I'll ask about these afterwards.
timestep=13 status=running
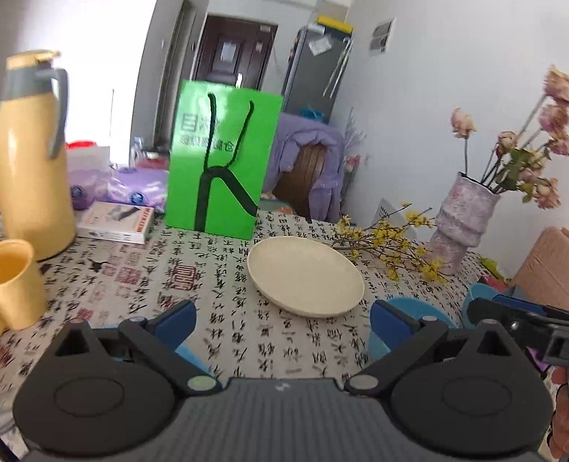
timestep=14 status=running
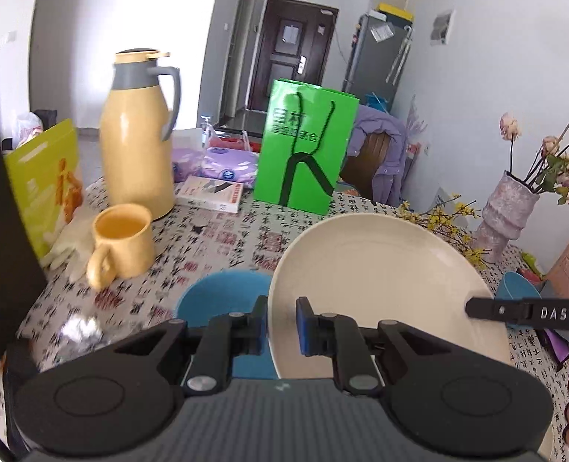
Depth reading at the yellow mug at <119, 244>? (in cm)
approximately 32.9 cm

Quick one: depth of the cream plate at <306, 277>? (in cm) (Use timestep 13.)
approximately 46.8 cm

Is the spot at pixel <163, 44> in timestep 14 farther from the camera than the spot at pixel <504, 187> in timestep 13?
yes

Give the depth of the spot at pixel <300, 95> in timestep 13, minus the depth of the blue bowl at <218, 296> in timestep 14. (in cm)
241.4 cm

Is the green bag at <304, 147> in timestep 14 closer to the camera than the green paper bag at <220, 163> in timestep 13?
no

